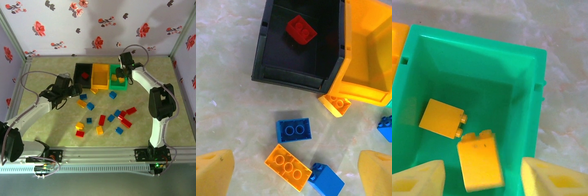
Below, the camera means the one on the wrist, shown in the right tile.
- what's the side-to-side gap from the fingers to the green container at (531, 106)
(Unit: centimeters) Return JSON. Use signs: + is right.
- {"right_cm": 3.9}
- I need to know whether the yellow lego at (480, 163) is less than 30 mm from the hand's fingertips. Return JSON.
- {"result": false}
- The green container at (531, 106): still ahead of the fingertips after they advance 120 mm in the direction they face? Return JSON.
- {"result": false}
